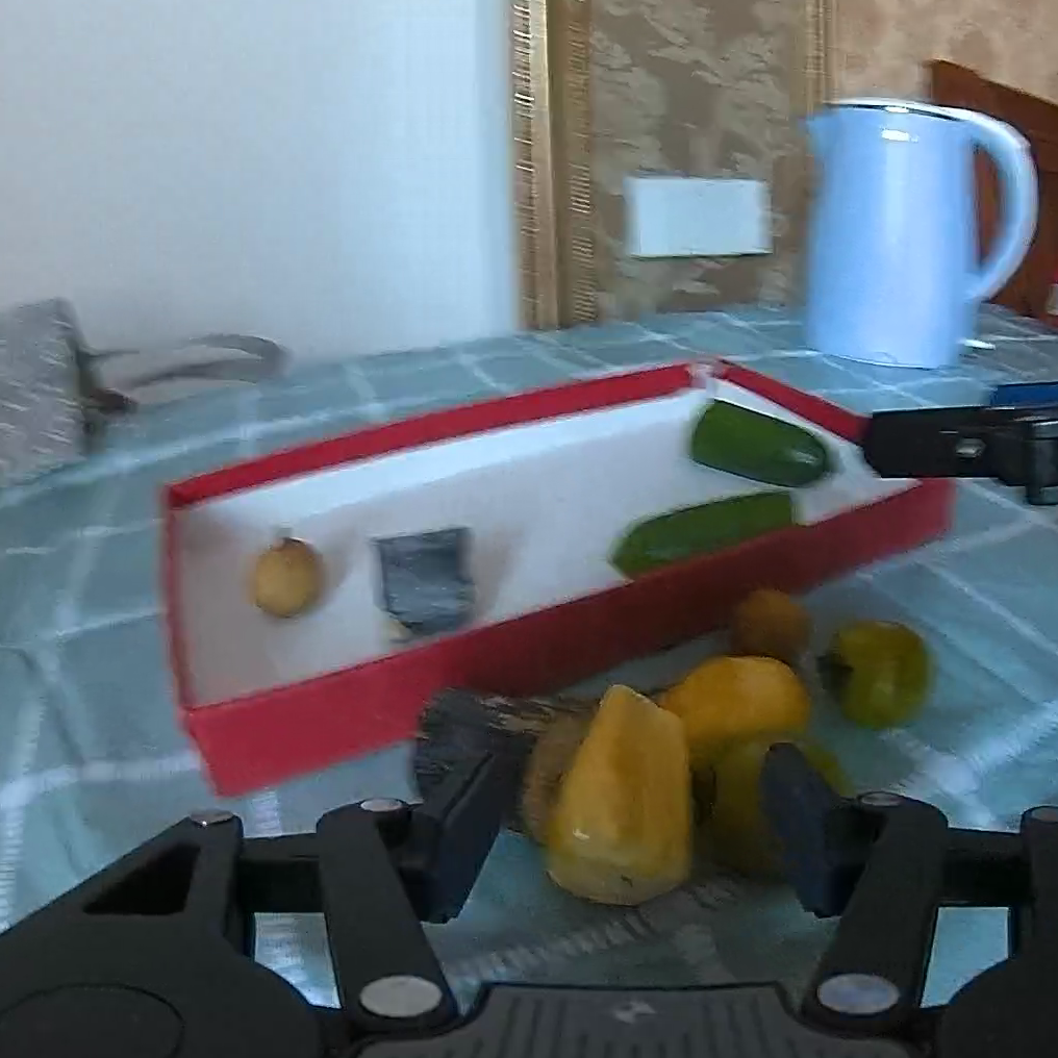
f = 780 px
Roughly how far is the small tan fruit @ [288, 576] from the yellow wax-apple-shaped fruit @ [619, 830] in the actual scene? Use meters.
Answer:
0.176 m
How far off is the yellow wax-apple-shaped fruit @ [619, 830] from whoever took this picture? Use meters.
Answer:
0.158 m
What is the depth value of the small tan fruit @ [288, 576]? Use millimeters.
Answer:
271 mm
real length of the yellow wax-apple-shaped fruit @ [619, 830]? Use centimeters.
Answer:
5.1 cm
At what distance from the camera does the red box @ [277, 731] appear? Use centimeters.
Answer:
19.8 cm
